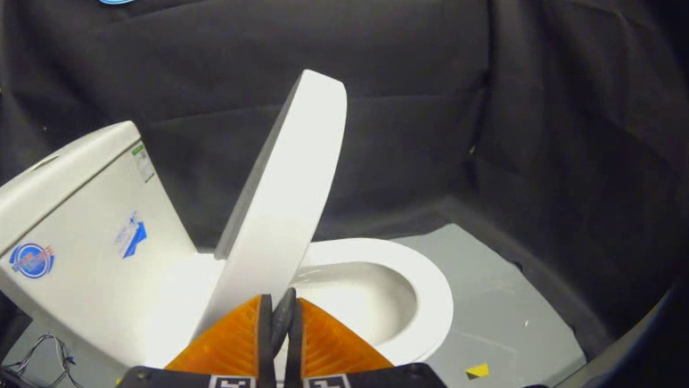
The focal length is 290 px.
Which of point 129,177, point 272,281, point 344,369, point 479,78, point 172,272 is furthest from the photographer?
point 479,78

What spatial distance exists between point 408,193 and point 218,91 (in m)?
0.677

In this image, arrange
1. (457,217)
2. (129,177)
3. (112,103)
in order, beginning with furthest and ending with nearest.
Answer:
1. (457,217)
2. (112,103)
3. (129,177)

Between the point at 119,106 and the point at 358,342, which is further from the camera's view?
the point at 119,106

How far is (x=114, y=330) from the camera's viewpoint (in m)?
0.216

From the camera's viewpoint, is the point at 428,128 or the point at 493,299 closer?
the point at 493,299

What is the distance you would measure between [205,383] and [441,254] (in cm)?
74.4

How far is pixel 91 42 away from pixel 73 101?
22.6 cm

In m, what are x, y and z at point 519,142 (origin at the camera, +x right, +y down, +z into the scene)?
(0.548, -0.167, 0.772)

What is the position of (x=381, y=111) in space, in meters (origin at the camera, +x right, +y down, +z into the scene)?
(0.108, -0.259, 0.778)

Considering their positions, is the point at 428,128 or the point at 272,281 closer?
the point at 272,281

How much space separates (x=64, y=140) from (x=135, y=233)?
75.7cm

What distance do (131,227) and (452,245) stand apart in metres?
0.741

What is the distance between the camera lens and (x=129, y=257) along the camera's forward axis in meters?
0.280

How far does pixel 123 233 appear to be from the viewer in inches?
10.94

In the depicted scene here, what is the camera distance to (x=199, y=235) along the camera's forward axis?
90.3 centimetres

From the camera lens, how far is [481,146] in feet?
2.938

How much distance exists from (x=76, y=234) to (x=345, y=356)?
0.281 meters

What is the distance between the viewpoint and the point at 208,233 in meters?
0.903

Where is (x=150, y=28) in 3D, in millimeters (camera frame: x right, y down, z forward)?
(-478, -501, 514)

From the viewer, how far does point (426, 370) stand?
75 millimetres

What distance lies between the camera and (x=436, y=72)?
74.3 centimetres

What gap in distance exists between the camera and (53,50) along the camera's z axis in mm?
434
